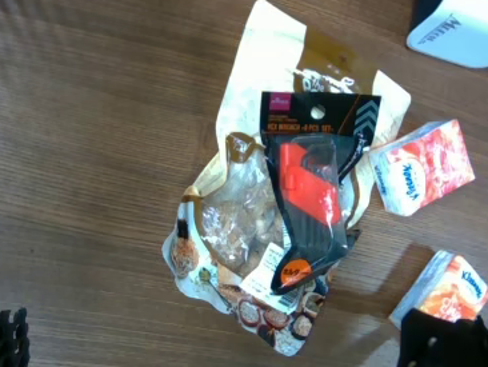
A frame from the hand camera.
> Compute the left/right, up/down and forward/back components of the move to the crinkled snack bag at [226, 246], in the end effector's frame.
left 0.1 inches / down 3.4 inches / forward 6.8 inches
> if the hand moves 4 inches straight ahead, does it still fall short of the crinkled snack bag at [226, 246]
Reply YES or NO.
YES
